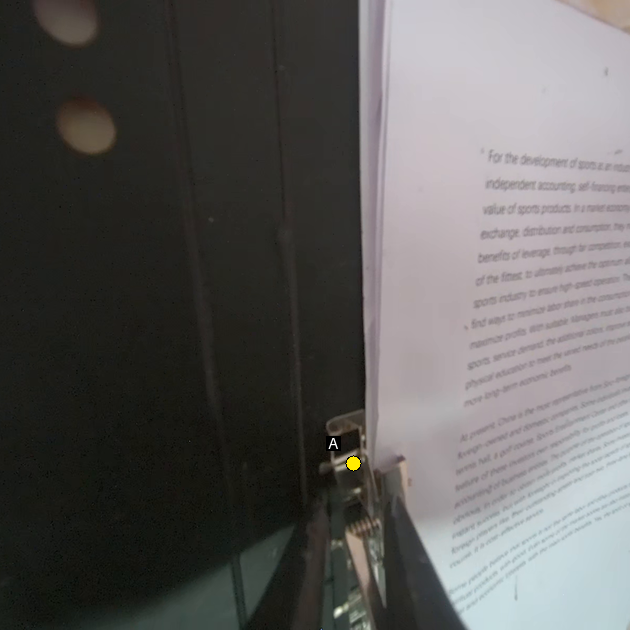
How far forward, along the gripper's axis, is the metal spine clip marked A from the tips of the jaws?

1.4 centimetres

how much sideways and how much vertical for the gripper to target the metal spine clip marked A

right by 0.1 centimetres / up by 0.4 centimetres

